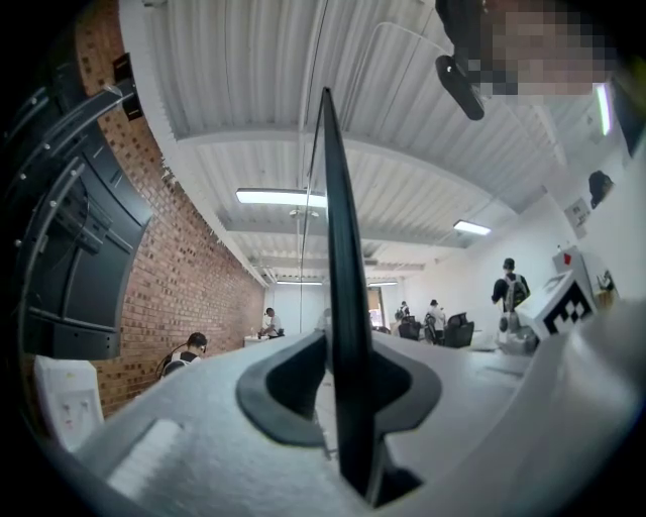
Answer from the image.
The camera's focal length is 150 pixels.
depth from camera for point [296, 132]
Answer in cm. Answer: 103.7 centimeters
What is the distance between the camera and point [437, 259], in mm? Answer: 3800 millimeters
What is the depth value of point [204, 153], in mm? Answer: 1215 millimeters
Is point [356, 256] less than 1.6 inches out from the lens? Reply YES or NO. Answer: NO
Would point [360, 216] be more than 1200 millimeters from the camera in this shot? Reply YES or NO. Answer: YES
